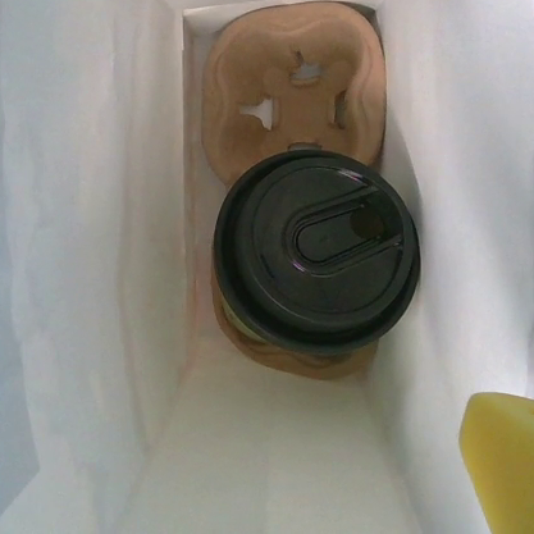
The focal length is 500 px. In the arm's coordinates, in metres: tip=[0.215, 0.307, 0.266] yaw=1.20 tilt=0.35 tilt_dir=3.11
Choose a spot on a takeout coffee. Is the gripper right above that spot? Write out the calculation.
Takeout coffee: pixel (316, 250)
Going straight down, the gripper lands at: (249, 284)
Gap right in the picture ≈ 0.026 m
Gap up in the picture ≈ 0.012 m
Picture right, in the arm's axes = (cos(yaw), sin(yaw)) = (cos(1.20), sin(1.20)) = (0.362, 0.932)
Picture up, in the arm's axes = (-sin(yaw), cos(yaw)) = (-0.932, 0.362)
Move = gap right · picture right + gap up · picture up = 0.026 · (0.362, 0.932) + 0.012 · (-0.932, 0.362) = (-0.002, 0.029) m
Goal = tip + move = (0.215, 0.307) + (-0.002, 0.029) = (0.213, 0.336) m
Length of the move = √((-0.002)² + 0.029²) = 0.029 m
Lined up (within 0.02 m)? 0.029 ≥ 0.02, so no
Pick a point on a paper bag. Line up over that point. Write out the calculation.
Paper bag: pixel (81, 238)
Going straight down, the gripper lands at: (249, 284)
Gap right in the picture ≈ -0.059 m
Gap up in the picture ≈ 0.021 m
Picture right, in the arm's axes = (cos(yaw), sin(yaw)) = (cos(1.20), sin(1.20)) = (0.362, 0.932)
Picture up, in the arm's axes = (-sin(yaw), cos(yaw)) = (-0.932, 0.362)
Move = gap right · picture right + gap up · picture up = -0.059 · (0.362, 0.932) + 0.021 · (-0.932, 0.362) = (-0.041, -0.047) m
Goal = tip + move = (0.215, 0.307) + (-0.041, -0.047) = (0.174, 0.260) m
Length of the move = √((-0.041)² + (-0.047)²) = 0.062 m
Lined up before moving (within 0.02 m)? 0.062 ≥ 0.02, so no
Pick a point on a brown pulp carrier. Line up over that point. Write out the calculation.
Brown pulp carrier: pixel (291, 86)
Going straight down, the gripper lands at: (249, 284)
Gap right in the picture ≈ 0.020 m
Gap up in the picture ≈ 0.096 m
Picture right, in the arm's axes = (cos(yaw), sin(yaw)) = (cos(1.20), sin(1.20)) = (0.362, 0.932)
Picture up, in the arm's axes = (-sin(yaw), cos(yaw)) = (-0.932, 0.362)
Move = gap right · picture right + gap up · picture up = 0.020 · (0.362, 0.932) + 0.096 · (-0.932, 0.362) = (-0.082, 0.053) m
Goal = tip + move = (0.215, 0.307) + (-0.082, 0.053) = (0.133, 0.360) m
Length of the move = √((-0.082)² + 0.053²) = 0.098 m
Lined up before moving (within 0.02 m)? 0.098 ≥ 0.02, so no
